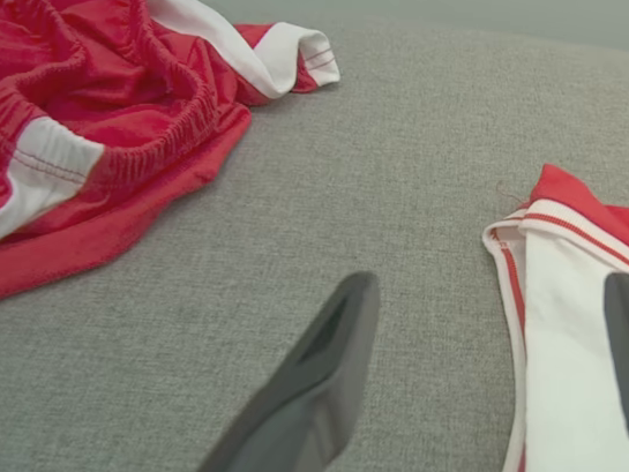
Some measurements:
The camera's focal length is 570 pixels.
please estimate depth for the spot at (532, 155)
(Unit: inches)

About 11 inches.

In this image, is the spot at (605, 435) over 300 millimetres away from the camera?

no

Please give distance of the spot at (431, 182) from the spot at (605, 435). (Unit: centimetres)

Approximately 14 centimetres.

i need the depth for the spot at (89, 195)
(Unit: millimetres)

232 millimetres from the camera.

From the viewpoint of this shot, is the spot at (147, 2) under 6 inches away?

no

